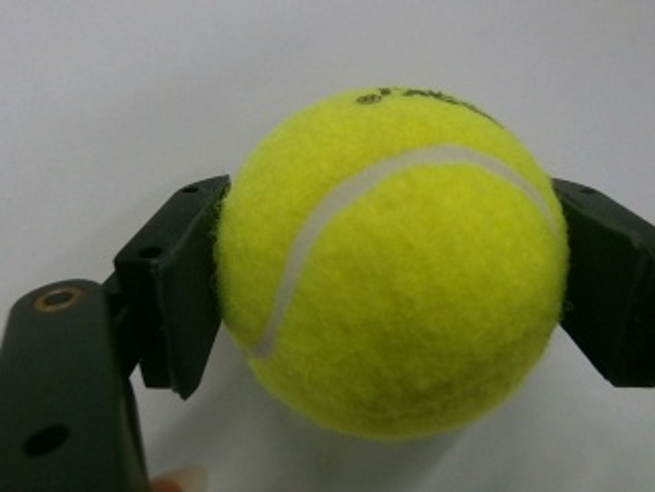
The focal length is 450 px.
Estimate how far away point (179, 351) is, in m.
0.077
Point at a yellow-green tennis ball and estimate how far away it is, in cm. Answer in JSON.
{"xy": [391, 251], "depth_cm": 6.5}
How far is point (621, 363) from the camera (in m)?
0.080
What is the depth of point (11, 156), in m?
0.119
